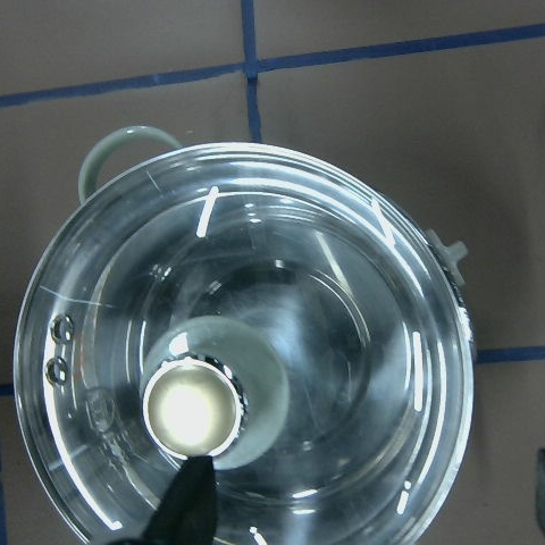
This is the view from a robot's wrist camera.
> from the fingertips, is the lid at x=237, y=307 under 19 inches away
Yes.
